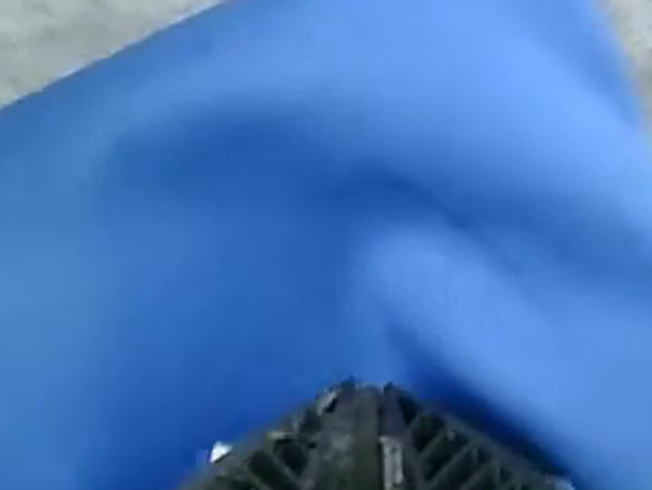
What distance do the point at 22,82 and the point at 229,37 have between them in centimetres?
3.7

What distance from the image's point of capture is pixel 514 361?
146 millimetres

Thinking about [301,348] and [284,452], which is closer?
[284,452]

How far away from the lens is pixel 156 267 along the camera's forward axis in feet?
0.481

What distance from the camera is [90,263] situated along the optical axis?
5.73 inches

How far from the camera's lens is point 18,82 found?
157 mm

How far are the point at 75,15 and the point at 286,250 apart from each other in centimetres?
4.9

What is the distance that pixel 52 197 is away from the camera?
144 mm

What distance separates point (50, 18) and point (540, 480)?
0.102 metres

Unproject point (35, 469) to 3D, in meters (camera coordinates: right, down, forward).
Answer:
(-0.043, 0.034, 0.149)

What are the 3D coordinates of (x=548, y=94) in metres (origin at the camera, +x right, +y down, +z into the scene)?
(0.033, -0.022, 0.142)

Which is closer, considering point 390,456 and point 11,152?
point 390,456

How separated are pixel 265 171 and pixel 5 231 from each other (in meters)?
0.037

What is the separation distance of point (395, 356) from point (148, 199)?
44 mm

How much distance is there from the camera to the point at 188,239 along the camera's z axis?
0.146 m

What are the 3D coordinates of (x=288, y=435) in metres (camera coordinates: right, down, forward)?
(-0.005, 0.024, 0.122)

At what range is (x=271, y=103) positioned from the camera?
0.463 ft

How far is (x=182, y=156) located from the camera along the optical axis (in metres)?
0.143

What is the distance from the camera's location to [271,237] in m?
0.147

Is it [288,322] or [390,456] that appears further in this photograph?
[288,322]
